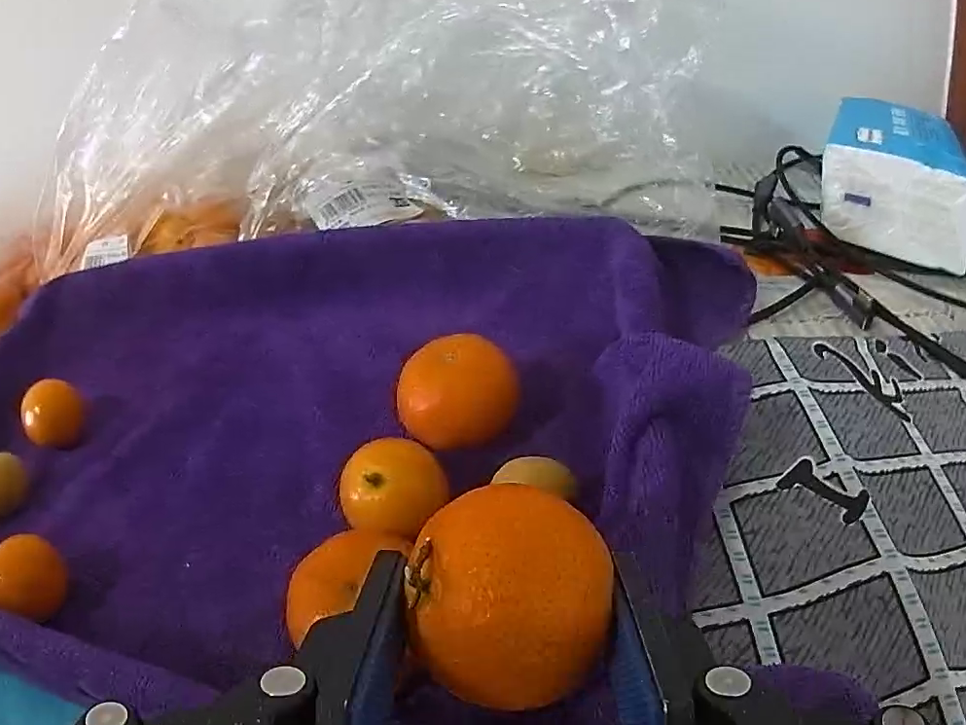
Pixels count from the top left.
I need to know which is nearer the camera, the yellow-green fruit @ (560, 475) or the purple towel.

yellow-green fruit

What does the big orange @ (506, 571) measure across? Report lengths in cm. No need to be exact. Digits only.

4

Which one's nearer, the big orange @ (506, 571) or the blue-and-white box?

big orange

